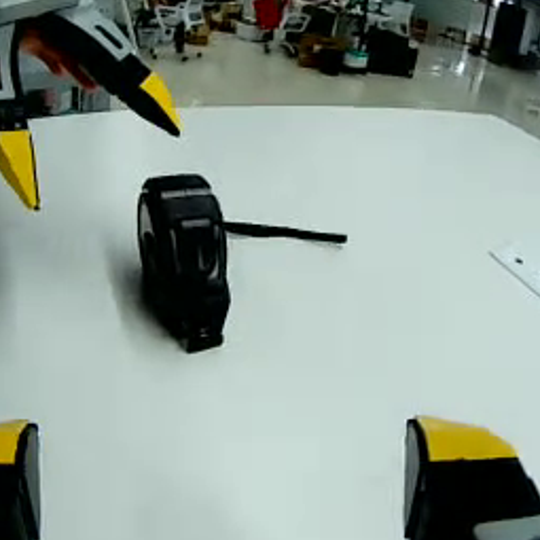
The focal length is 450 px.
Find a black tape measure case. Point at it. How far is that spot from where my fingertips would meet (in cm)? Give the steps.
Where the fingertips would meet: at (243, 417), depth ≈ 12.5 cm
Black tape measure case: at (183, 240), depth ≈ 25.6 cm
Ahead = object depth − fingertip depth = 25.6 − 12.5 = 13.1 cm
Right of the fingertips ≈ -3.1 cm
Down from the fingertips ≈ -4.6 cm
Total distance = √(ahead² + right² + down²) = √(13.1² + (-3.1)² + (-4.6)²) = 14.2 cm
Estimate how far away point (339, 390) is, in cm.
25.3
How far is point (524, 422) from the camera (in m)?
0.227
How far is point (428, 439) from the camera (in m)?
0.086
